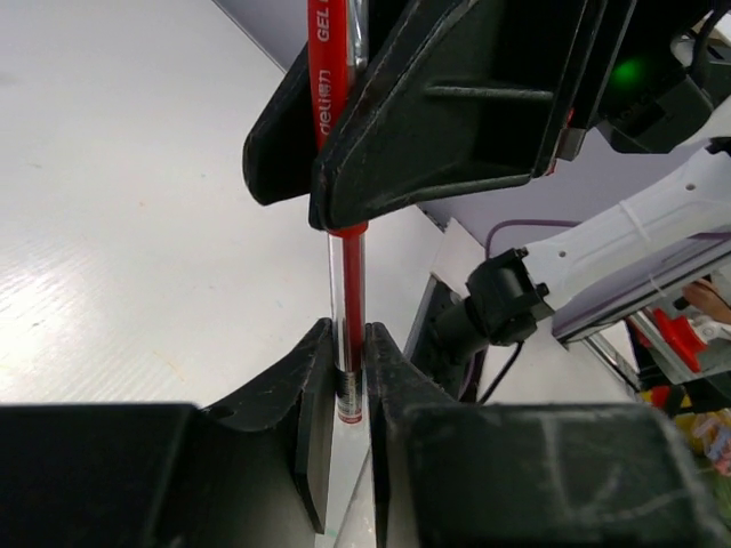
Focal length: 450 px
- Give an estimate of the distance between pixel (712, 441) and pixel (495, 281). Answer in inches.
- The distance is about 157.0 inches.
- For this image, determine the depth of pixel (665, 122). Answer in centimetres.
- The camera is 21.1 centimetres from pixel (665, 122).
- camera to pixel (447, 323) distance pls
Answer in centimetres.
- Close to 52.8 centimetres.
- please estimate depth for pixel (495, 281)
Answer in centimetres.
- Close to 46.3 centimetres.
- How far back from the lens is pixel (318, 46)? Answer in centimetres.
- I'd say 8.4 centimetres.
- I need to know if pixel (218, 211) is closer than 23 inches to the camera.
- yep
